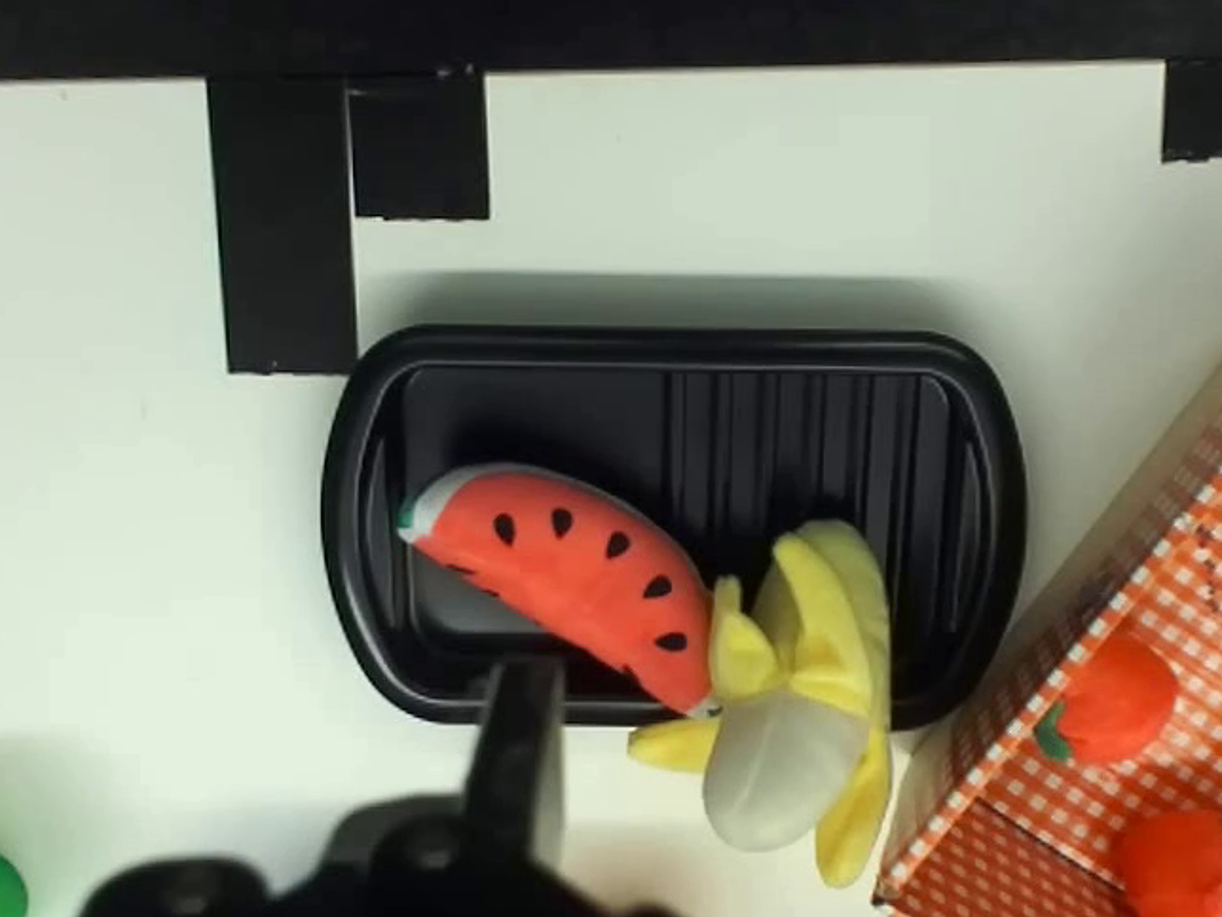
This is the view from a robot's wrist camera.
Picture-wise, does getting the little orange toy near column 1192, row 870 to the red toy watermelon slice near column 509, row 523 require moving it down or up?
A. down B. up
B
Pretend the robot grabs the red toy watermelon slice near column 509, row 523 and brings it to the little orange toy near column 1192, row 870. Does the gripper carry it left or right in the frame?
A. left B. right
B
width of the red toy watermelon slice near column 509, row 523 less than 9 cm?
A. No B. Yes
B
